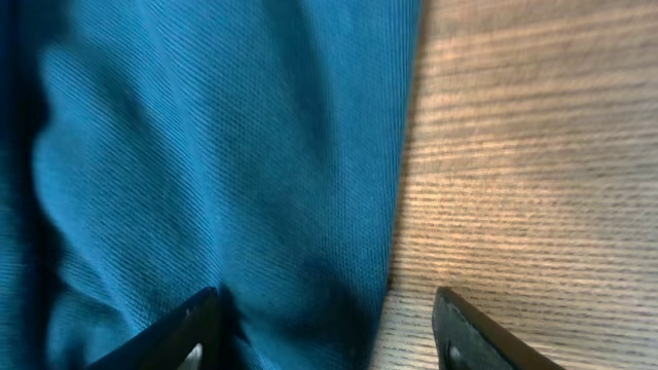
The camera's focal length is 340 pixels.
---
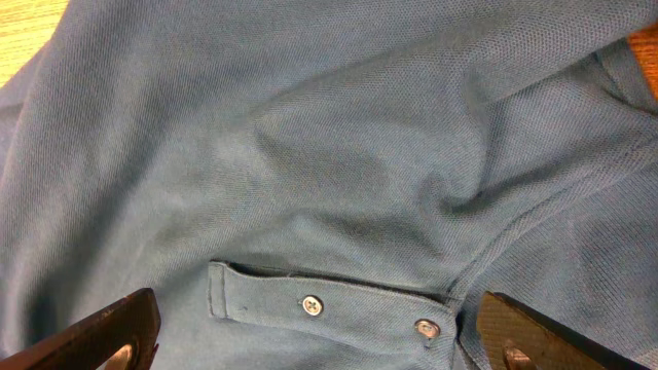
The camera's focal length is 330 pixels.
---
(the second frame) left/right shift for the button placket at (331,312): 0.1 inches right
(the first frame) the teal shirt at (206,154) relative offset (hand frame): 1.3 inches left / 1.5 inches up / 0.7 inches forward
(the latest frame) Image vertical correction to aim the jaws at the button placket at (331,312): down
